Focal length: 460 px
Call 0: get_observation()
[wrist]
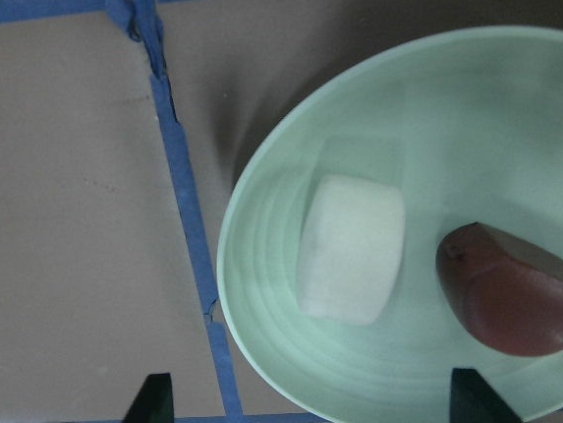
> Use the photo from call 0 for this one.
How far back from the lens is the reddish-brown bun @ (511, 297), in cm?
17.3 cm
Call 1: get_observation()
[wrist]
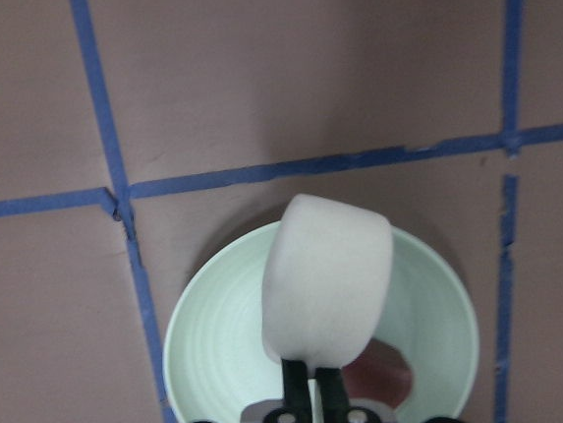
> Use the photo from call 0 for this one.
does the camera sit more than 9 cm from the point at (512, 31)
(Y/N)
Y
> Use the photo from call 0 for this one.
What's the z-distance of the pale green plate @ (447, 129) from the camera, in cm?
18.1 cm
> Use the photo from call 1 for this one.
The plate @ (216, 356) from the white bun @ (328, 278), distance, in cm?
18.2 cm
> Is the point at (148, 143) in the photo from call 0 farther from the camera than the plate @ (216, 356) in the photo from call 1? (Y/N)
N
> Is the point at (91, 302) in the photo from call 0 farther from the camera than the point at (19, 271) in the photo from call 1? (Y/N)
N
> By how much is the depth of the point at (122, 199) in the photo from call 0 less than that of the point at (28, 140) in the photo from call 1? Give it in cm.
7.9 cm
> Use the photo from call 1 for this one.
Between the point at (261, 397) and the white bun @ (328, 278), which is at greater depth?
The point at (261, 397)
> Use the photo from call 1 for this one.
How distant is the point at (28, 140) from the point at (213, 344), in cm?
17.6 cm
